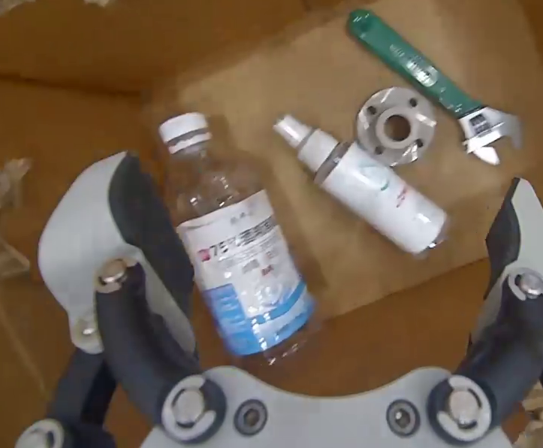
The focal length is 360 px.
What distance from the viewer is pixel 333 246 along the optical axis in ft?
0.924

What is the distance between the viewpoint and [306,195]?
0.275 m

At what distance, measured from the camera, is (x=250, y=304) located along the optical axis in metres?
0.229

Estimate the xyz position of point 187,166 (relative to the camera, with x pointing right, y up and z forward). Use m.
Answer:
(-0.052, 0.036, 0.230)

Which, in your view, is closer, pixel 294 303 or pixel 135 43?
pixel 135 43

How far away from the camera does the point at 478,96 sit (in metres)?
0.230

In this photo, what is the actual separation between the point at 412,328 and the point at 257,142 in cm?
16.8

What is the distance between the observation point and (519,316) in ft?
0.242

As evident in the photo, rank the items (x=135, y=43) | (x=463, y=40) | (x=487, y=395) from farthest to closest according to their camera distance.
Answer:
(x=463, y=40) > (x=135, y=43) > (x=487, y=395)

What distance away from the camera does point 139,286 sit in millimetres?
85

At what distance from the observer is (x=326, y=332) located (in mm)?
275

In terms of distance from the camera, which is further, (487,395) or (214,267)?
(214,267)

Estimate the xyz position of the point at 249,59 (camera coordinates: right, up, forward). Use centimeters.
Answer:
(-1.7, 12.0, 25.5)

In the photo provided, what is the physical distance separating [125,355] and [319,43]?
235mm

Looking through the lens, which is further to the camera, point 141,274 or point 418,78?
point 418,78

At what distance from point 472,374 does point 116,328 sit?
0.069 meters

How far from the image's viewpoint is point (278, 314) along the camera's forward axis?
0.760 ft

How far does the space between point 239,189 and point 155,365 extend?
0.160m

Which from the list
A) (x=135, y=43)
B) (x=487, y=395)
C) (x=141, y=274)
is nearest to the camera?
(x=487, y=395)

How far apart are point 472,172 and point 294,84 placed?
14.9 cm

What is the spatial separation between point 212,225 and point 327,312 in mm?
126

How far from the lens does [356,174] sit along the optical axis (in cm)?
23.1

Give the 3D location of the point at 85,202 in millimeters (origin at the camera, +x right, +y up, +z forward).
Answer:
(-45, 6, 95)
